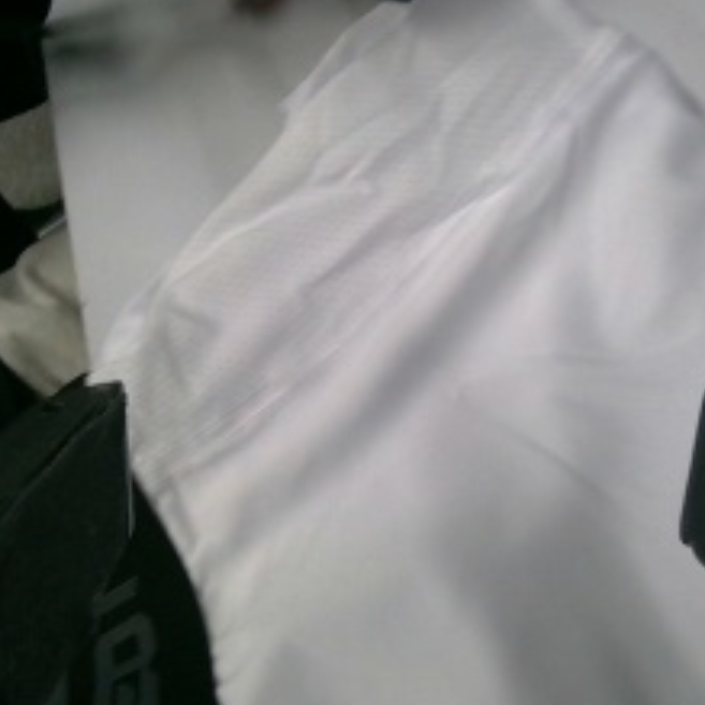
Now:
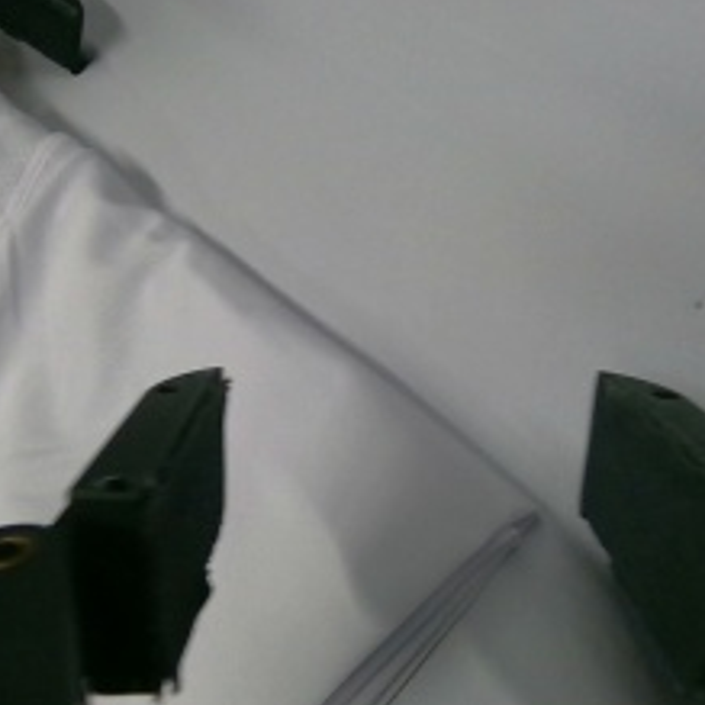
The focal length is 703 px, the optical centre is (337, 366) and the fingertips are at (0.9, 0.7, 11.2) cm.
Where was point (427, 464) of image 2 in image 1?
out of view
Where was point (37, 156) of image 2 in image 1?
[597, 45]
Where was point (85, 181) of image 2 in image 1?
[656, 85]
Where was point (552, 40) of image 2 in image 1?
out of view
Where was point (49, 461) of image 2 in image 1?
[598, 373]
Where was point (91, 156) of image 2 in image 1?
[652, 57]
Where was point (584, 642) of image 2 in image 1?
out of view
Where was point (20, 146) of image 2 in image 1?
[574, 30]
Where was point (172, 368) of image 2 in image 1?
out of view
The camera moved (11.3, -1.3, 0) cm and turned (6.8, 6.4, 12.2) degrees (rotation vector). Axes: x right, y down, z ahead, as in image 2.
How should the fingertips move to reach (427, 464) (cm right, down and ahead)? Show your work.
Same point in image 1: out of view, so can't triangulate
Estimated depth ≈ 12.8 cm
Right of the camera = (x - centre x) × depth / focal length = (427 - 337) × 12.8 / 703 = 1.6 cm
Down from the camera = (y - centre y) × depth / focal length = (464 - 366) × 12.8 / 703 = 1.8 cm
From the fingertips = (right, down, depth) - fingertips = (1.6, 1.8, 12.8) - (0.9, 0.7, 11.2) = (0.7, 1.1, 1.6) cm
Between the fingers? maybe
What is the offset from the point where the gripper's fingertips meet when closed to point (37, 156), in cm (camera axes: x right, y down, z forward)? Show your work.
Same point in image 1: (597, 45)
Lens distortion: small
Without the rotation = (597, 45) rotated by (-6.8, -6.4, -12.2) degrees = (443, 113)
Shift in x = 443 - 37 = 406 px
Pixels from centre = 443 - 337 = 106 px
Depth = (focal length × move right - pixels from centre × move ahead) / shift = (703 × 11.3 - 106 × 0) / 406 = (7943.9 - 0) / 406 = 7943.9 / 406 = 19.6 cm
Right of the camera = (x - centre x) × depth / focal length = (37 - 337) × 19.6 / 703 = -8.4 cm
Down from the camera = (y - centre y) × depth / focal length = (156 - 366) × 19.6 / 703 = -5.9 cm
From the fingertips = (right, down, depth) - fingertips = (-8.4, -5.9, 19.6) - (0.9, 0.7, 11.2) = (-9.3, -6.6, 8.4) cm
Between the fingers? no
